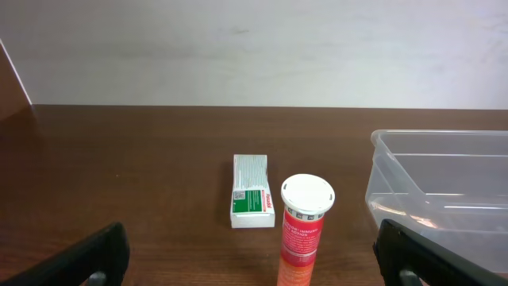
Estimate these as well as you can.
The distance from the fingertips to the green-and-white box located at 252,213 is 0.204 m.
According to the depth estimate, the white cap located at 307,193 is 0.162 m from the camera.
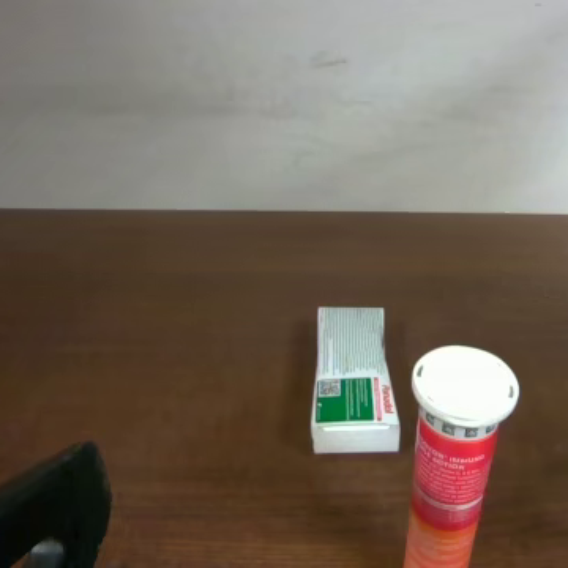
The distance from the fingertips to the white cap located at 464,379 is 0.077 m.
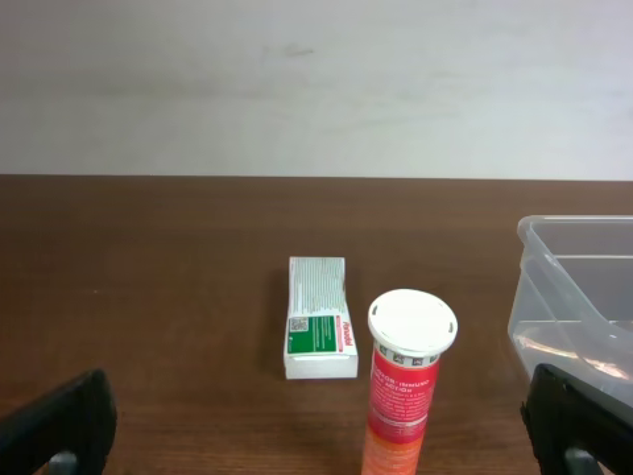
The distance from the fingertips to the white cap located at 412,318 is 0.076 m.
